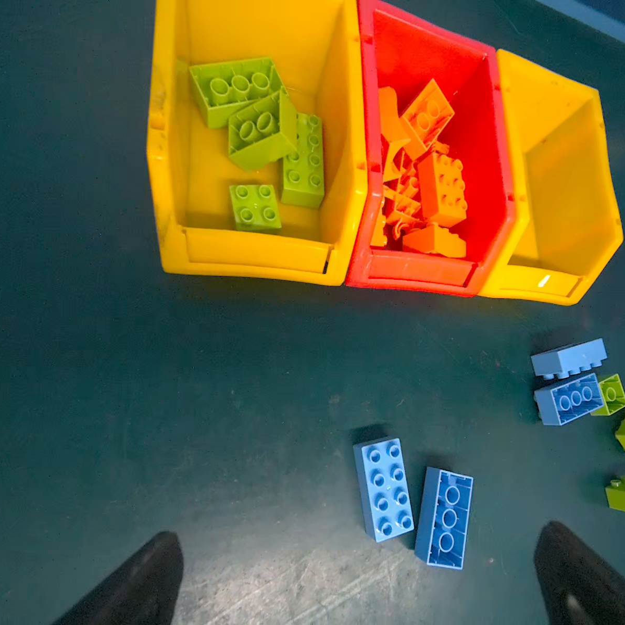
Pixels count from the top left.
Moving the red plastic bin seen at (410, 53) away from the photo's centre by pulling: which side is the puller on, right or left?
right
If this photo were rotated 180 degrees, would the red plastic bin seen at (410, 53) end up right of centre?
no
